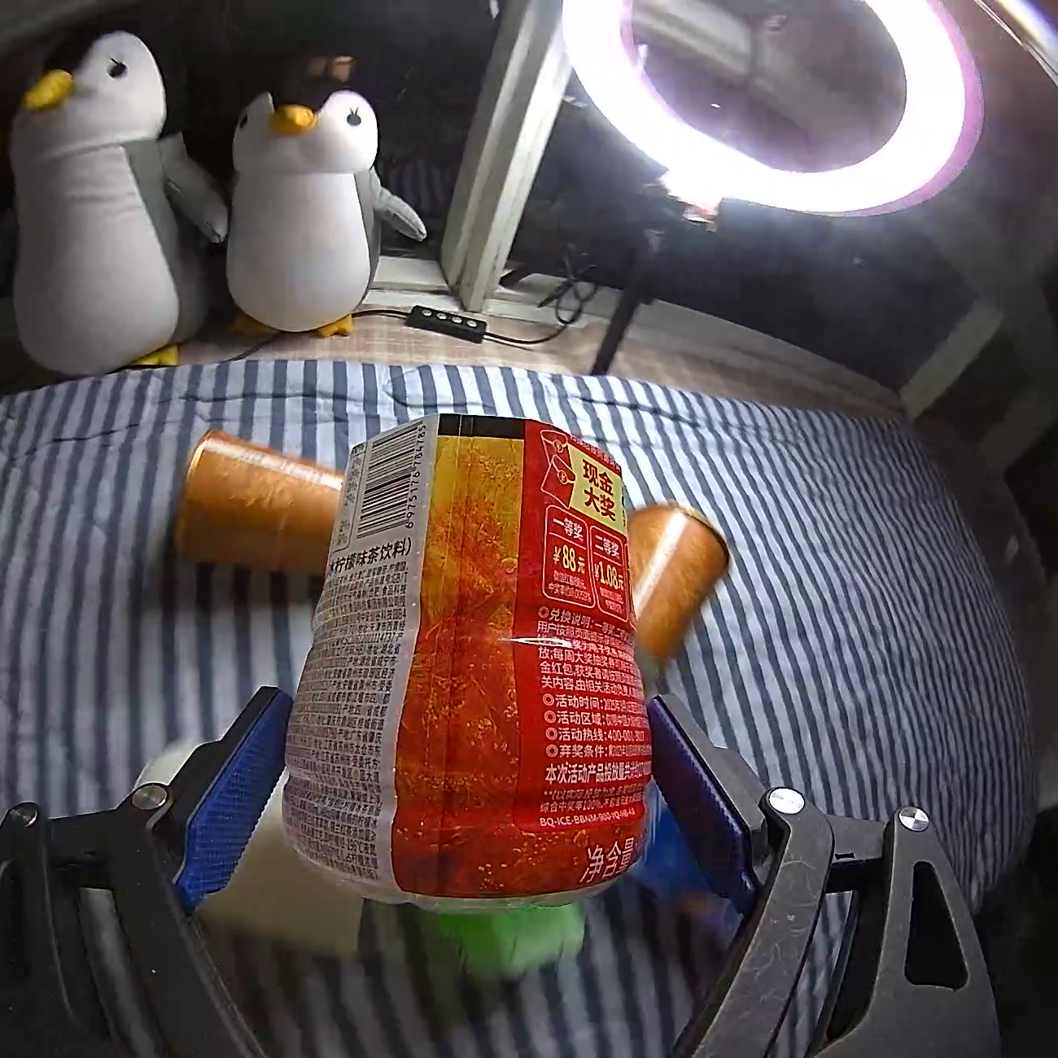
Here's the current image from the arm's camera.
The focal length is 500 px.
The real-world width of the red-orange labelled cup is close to 6.9 cm.
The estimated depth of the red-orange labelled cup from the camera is 8.6 cm.
